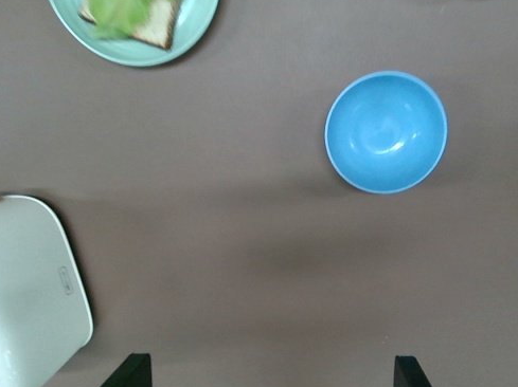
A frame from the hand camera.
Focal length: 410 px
1. Does the blue bowl seen at (386,123) have a width larger than 7.3 cm? Answer yes or no.
Yes.
2. the depth at the white toaster seen at (25,320)?
44.7 cm.
3. How far are the white toaster seen at (25,320) and the blue bowl seen at (386,123) from each other?
46.5 cm.
4. Estimate the distance between the camera and the blue bowl seen at (386,123).
49.0 cm.
